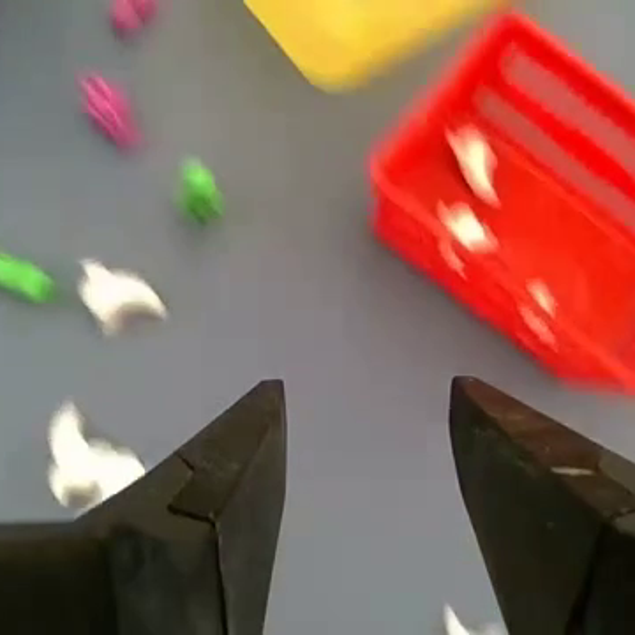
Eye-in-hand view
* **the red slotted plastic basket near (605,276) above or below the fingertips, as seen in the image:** above
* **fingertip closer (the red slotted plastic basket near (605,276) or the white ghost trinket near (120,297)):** white ghost trinket
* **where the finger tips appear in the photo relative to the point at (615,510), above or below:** above
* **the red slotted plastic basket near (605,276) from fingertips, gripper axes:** right: 13.7 cm, then down: 2.6 cm, then forward: 18.2 cm
